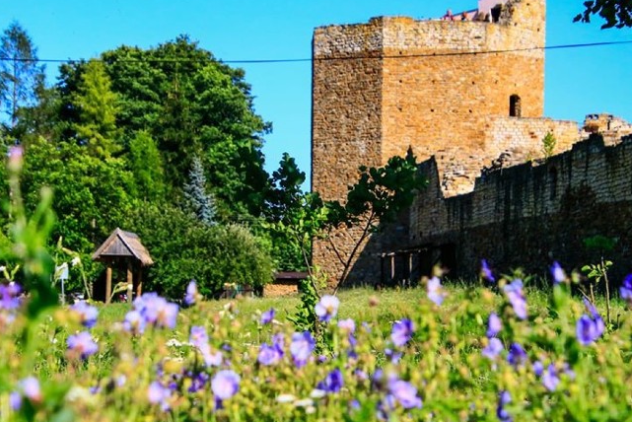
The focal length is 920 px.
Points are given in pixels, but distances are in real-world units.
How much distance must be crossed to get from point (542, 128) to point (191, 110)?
20.9 metres

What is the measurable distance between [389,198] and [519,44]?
26073mm

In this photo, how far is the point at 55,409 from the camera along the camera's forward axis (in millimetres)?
1976

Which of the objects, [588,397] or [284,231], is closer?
[588,397]

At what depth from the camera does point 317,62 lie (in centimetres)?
3367

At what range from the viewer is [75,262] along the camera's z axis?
4.79m

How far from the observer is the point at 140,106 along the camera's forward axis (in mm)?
46754

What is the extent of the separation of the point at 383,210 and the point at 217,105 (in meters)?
38.9

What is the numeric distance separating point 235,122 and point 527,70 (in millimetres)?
18371

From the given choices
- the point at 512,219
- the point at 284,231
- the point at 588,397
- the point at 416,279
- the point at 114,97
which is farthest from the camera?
the point at 114,97

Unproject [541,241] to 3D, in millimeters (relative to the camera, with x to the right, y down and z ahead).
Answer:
(5169, 688, 21013)

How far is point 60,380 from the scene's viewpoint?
3.42 metres

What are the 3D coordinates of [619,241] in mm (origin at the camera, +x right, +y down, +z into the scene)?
(5740, 568, 17307)

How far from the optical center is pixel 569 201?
64.4ft

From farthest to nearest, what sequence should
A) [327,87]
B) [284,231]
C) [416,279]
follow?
[327,87]
[416,279]
[284,231]

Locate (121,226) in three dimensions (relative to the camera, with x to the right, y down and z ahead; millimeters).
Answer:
(-7181, 565, 34413)

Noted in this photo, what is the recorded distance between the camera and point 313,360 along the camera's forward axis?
3.21 meters

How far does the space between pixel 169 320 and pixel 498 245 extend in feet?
71.5

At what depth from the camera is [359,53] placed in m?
33.0

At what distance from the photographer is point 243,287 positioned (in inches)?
1227

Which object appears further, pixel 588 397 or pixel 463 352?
pixel 463 352

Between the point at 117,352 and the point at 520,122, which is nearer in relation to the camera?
the point at 117,352

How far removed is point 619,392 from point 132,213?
32.3 m
